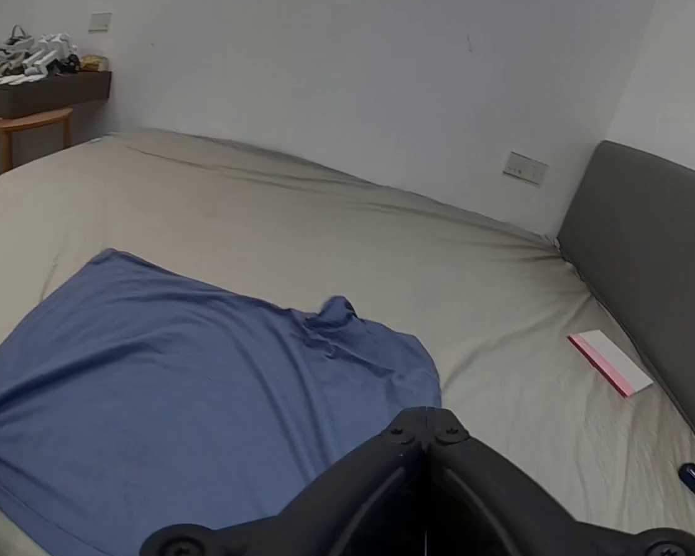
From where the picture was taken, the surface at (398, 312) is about sixty-nine centimetres away.
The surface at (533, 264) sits one hundred five centimetres from the camera.
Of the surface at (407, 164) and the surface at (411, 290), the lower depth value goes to the surface at (411, 290).
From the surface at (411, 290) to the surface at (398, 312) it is ten centimetres.
